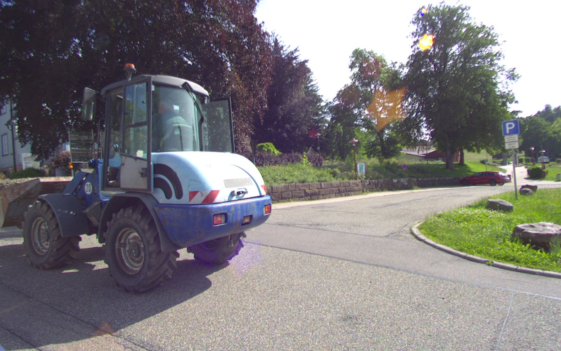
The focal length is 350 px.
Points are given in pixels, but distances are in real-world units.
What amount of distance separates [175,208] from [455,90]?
39.1 m

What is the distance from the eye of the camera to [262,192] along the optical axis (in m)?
4.36

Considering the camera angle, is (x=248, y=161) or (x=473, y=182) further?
(x=473, y=182)

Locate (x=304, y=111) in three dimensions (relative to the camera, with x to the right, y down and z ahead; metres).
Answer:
(4.06, -10.51, 60.59)

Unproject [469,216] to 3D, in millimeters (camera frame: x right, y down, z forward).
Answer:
(4545, 972, 8683)

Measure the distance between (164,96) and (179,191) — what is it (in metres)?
1.08

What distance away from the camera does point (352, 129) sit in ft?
228

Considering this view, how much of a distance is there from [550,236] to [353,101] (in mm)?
63480

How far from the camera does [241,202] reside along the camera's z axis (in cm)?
403

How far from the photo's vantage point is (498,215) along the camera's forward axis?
8779mm

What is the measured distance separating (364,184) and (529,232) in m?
19.3

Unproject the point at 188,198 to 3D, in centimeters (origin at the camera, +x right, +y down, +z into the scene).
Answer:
(-101, 24, 388)

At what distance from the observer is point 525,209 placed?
9772mm

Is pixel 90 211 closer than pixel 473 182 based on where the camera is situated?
Yes

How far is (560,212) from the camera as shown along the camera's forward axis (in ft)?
30.7

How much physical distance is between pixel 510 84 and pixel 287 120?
32.4 m

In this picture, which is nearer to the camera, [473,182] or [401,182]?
[401,182]

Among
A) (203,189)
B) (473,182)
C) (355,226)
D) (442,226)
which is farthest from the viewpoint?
(473,182)

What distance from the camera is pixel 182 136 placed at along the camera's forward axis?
4.37m

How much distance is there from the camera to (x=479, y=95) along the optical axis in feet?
122

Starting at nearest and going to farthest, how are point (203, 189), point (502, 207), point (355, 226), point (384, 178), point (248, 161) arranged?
point (203, 189)
point (248, 161)
point (355, 226)
point (502, 207)
point (384, 178)

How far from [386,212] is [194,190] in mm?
8641

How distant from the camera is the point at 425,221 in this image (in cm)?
897
